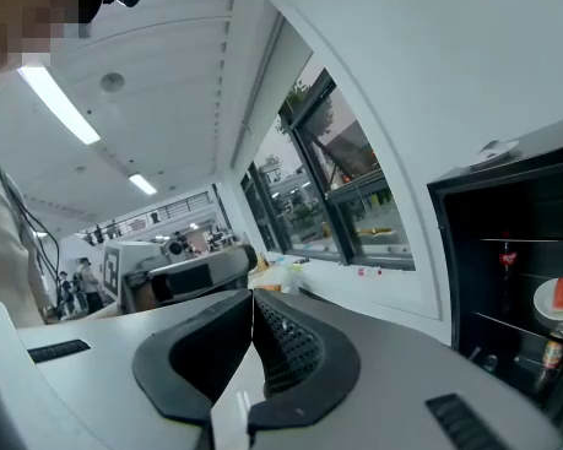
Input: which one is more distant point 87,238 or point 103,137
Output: point 87,238
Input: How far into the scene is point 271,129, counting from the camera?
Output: 6.5 feet
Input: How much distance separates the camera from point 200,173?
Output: 12.5 feet
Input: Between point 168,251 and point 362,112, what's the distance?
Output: 3.1 feet
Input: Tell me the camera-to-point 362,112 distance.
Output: 2.5 feet
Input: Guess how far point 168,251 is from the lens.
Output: 0.7 feet
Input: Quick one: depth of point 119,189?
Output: 8.4 feet
